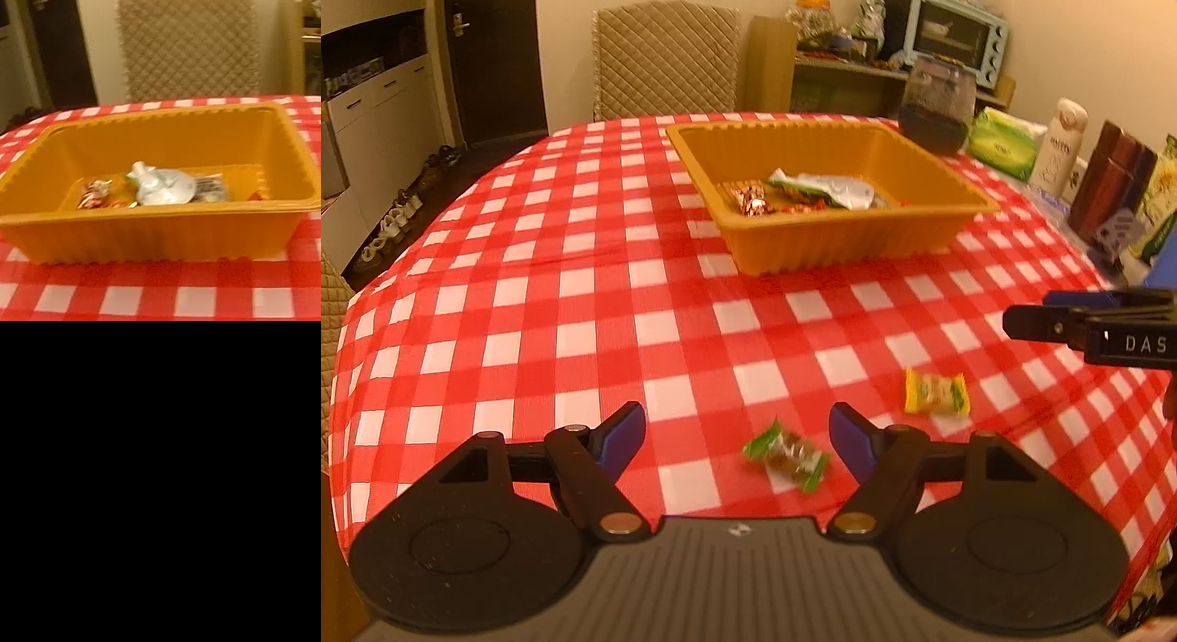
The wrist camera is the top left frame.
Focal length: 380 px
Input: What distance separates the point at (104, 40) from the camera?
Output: 147.4 cm.
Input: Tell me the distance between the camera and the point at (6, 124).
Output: 293.4 cm.
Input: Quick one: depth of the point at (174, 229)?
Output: 27.4 cm.
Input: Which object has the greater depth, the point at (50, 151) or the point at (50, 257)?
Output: The point at (50, 151).
